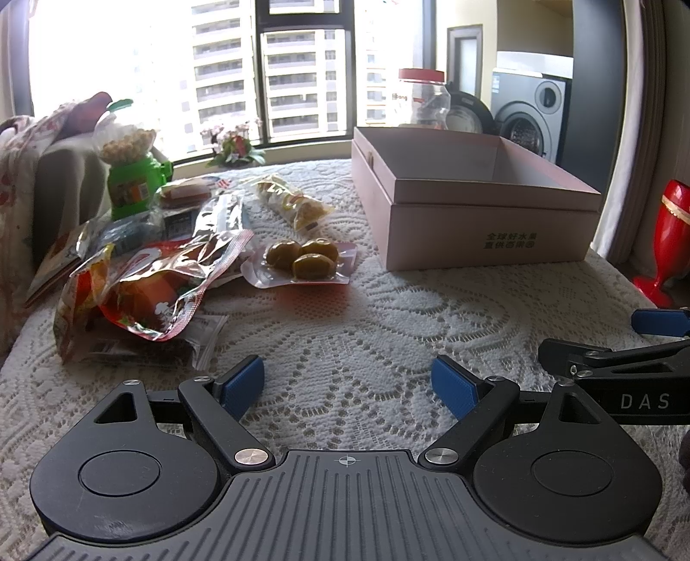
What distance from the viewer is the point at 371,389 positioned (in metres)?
0.150

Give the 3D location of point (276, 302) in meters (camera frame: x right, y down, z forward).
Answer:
(-0.044, 0.011, 0.202)

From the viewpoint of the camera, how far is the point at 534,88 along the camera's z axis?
1247 mm

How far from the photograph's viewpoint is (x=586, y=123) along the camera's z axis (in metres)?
1.033

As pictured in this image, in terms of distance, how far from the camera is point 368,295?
0.682ft

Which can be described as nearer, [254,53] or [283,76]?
[254,53]

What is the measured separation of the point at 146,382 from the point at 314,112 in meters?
2.484

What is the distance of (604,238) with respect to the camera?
3.516 ft

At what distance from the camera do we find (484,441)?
67 millimetres

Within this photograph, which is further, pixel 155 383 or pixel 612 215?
pixel 612 215

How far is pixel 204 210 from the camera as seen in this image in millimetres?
271

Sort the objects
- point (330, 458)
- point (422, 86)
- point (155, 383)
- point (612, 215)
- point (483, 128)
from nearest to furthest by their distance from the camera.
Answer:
point (330, 458), point (155, 383), point (422, 86), point (612, 215), point (483, 128)

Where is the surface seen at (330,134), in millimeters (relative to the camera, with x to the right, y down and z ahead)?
(-109, -1175, 2333)

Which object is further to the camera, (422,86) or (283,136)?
(283,136)

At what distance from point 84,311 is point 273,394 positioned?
0.138m

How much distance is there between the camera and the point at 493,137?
0.352 metres

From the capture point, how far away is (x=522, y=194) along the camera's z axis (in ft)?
0.654

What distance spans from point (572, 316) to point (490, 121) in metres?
1.874

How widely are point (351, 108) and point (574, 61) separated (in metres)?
1.644

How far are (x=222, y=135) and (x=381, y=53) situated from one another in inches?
54.29

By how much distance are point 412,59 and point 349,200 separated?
2.554 meters

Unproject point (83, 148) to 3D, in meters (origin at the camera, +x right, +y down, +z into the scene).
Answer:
(-0.338, -0.178, 0.286)

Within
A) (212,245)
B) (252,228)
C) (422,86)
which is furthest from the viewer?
(422,86)
